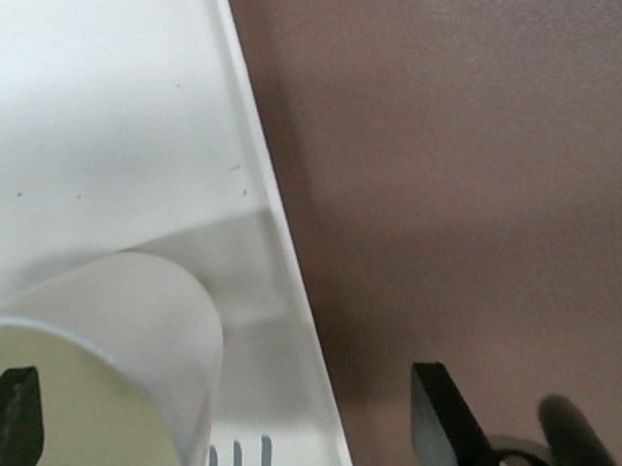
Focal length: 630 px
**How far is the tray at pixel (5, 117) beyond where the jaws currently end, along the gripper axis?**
2.0 inches.

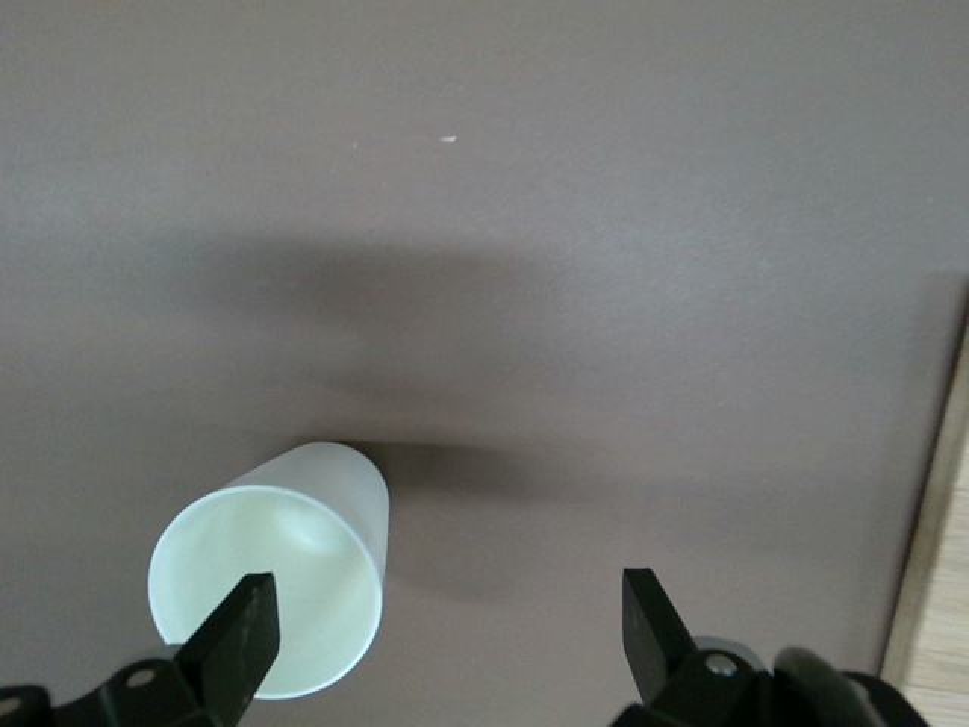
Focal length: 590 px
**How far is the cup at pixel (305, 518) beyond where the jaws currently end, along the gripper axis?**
3.9 inches.

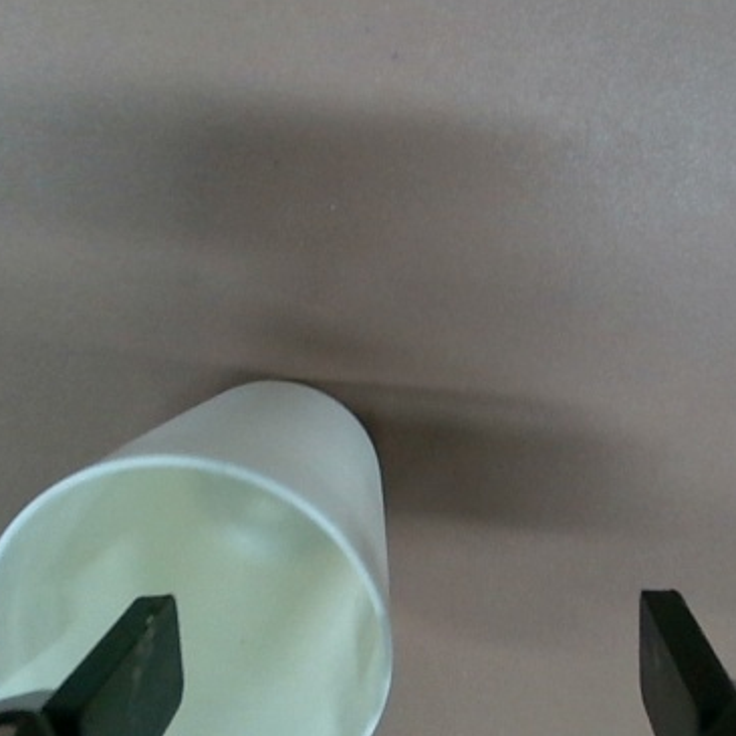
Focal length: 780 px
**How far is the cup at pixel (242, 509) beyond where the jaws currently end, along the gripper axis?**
2.2 inches.

